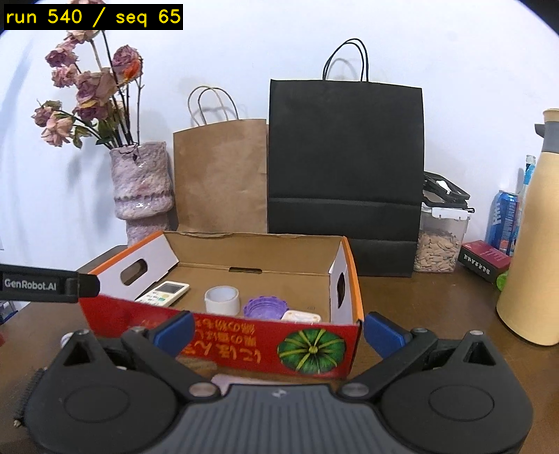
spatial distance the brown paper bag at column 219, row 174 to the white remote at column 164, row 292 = 0.240 meters
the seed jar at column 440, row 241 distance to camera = 0.407 meters
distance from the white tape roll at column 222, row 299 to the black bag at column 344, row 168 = 0.271 meters
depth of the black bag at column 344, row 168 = 0.387 meters
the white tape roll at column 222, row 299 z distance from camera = 0.346 meters
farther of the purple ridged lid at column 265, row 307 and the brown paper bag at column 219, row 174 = The brown paper bag
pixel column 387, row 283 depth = 0.404 meters
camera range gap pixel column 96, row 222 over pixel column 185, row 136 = 0.159 meters
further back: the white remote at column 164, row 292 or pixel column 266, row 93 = Pixel column 266, row 93
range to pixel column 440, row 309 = 0.322 meters
